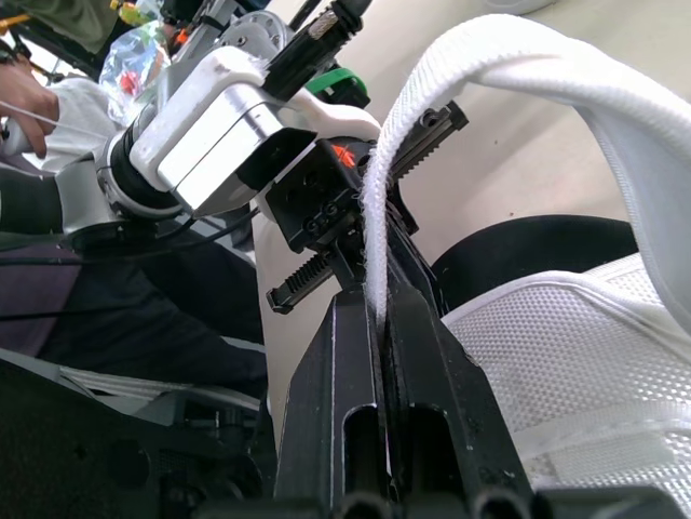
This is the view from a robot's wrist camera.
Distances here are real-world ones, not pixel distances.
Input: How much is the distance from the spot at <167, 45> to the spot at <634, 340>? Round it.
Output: 1.24 metres
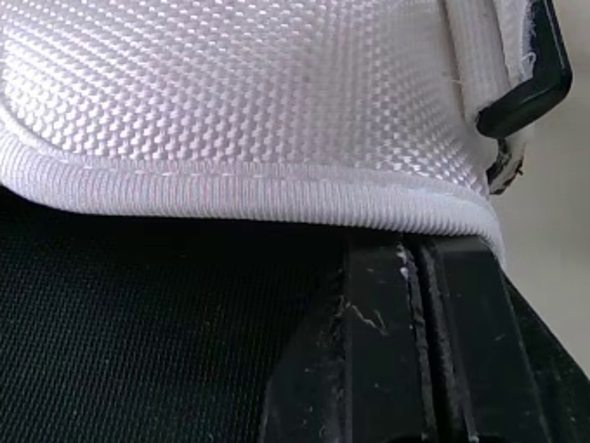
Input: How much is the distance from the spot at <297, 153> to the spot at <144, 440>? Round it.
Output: 0.04 metres
